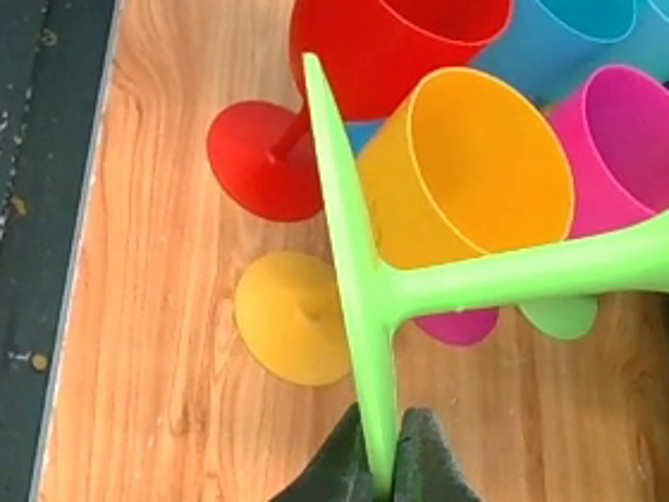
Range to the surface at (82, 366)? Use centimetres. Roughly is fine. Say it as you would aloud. forty-two centimetres
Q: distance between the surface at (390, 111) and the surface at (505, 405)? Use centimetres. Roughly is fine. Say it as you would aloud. twenty centimetres
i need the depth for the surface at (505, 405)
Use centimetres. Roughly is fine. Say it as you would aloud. fifty-three centimetres
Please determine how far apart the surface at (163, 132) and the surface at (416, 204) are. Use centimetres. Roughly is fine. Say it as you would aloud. twenty centimetres
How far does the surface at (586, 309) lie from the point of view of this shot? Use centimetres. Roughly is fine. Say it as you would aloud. fifty-nine centimetres
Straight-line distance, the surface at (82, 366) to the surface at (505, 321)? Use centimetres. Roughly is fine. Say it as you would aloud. twenty-five centimetres
